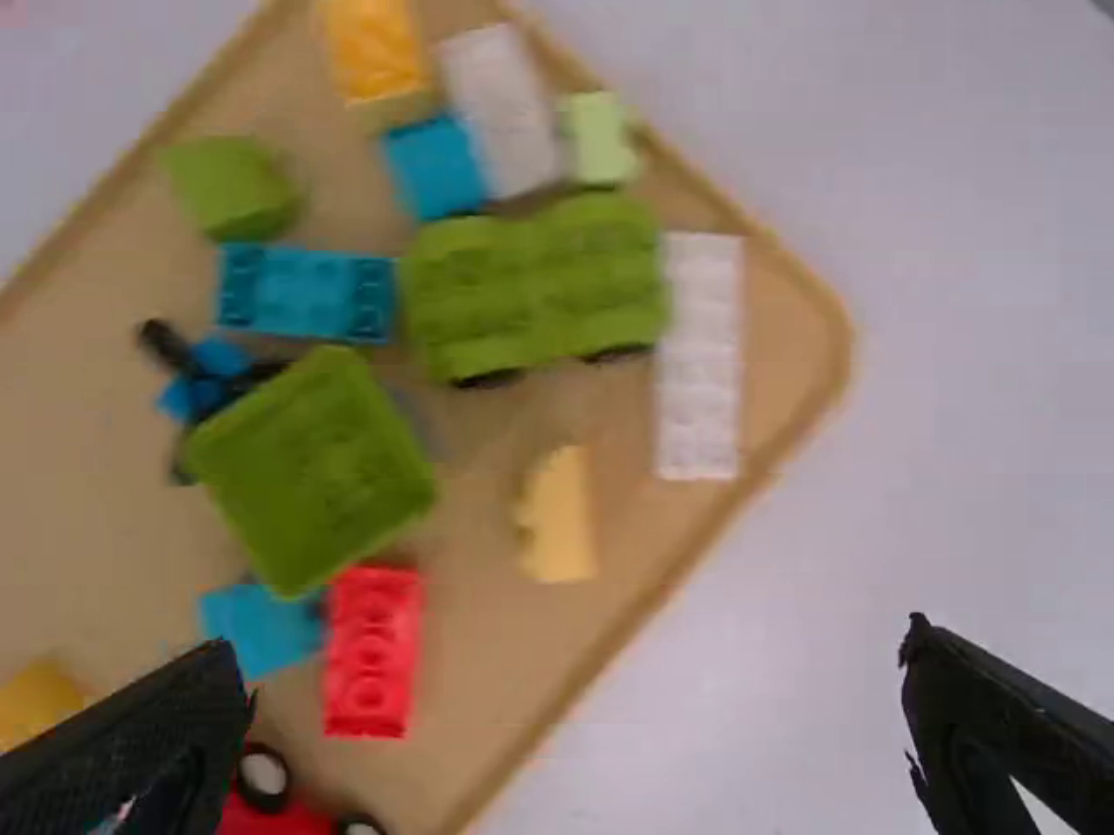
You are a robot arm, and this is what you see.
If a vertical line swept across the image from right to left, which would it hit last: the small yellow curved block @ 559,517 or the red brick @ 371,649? the red brick
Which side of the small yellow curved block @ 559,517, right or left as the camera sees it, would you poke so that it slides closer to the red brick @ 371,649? right
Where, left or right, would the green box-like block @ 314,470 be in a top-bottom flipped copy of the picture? left
